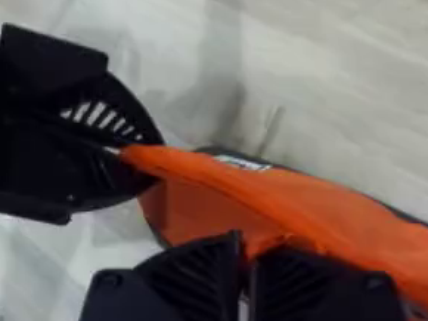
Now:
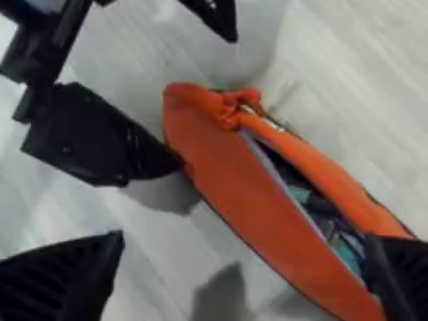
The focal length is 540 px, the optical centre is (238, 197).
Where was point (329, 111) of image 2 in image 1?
[327, 125]
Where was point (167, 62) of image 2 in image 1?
hidden
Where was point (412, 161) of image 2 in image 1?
out of view
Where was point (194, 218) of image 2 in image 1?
hidden
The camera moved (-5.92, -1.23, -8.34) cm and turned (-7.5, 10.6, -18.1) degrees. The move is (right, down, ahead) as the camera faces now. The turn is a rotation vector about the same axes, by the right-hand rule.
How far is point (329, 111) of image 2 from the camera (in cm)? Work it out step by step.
Same point in image 1: (327, 125)
Lens distortion: small
Corrected for the turn = (327, 125) rotated by (7.5, -10.6, 18.1) degrees = (258, 70)
Shift in x = 258 - 329 = -71 px
Pixels from centre = 258 - 238 = 20 px
Depth = (focal length * move right - pixels from centre * move ahead) / shift = (540 * (-5.92) - 20 * (-8.34)) / (-71) = (-3196.8 - (-166.8)) / (-71) = -3030 / (-71) = 42.7 cm
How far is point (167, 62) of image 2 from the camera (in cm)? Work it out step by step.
Same point in image 1: hidden, so can't triangulate
Estimated depth: about 45.4 cm
